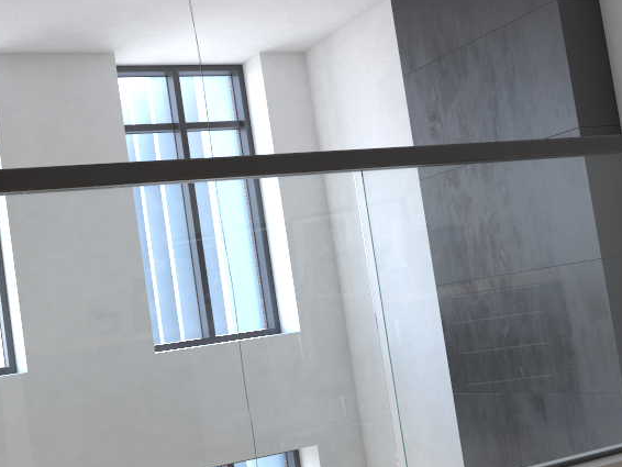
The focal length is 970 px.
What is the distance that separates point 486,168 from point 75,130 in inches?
209

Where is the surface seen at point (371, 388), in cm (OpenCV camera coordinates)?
(15, 38, 242)

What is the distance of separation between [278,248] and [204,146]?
6241 mm

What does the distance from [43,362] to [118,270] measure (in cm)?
26

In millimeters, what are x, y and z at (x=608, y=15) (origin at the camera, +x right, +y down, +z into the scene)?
(1677, -1230, 5670)

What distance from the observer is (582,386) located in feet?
9.03

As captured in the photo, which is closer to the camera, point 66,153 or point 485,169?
point 485,169

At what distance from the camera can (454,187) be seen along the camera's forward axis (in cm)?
263

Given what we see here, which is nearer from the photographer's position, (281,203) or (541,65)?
(281,203)

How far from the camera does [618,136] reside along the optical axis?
293cm

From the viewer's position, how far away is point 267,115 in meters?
8.31

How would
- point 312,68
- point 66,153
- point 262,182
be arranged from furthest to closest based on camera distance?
point 312,68, point 66,153, point 262,182

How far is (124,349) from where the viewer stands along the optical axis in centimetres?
212

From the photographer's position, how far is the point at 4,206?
2037 mm

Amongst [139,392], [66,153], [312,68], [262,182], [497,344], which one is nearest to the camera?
[139,392]

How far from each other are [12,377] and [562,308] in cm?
153

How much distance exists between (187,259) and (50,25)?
5.09 m

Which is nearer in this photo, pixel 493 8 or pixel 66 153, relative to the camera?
pixel 493 8

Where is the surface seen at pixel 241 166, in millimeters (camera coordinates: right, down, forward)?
(-166, -158, 2303)

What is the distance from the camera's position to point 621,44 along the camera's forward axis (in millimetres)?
5605

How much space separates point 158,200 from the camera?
221 cm

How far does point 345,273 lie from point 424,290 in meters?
0.24

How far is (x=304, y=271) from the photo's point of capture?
93.4 inches
